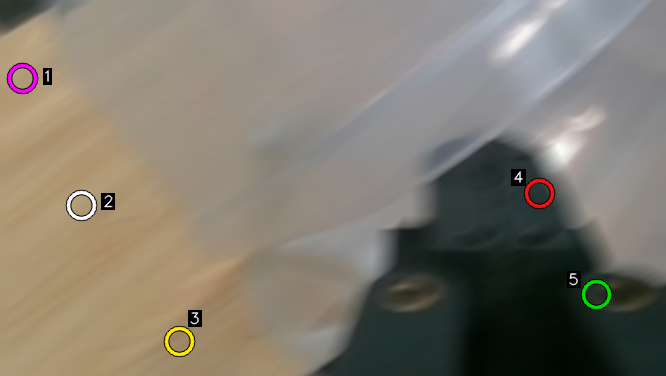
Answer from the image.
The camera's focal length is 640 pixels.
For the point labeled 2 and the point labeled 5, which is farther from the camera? Probably the point labeled 2.
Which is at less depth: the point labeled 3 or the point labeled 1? The point labeled 3, it seems.
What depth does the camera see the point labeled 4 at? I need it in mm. Roughly 92mm.
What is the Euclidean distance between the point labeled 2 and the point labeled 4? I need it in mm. It's about 337mm.
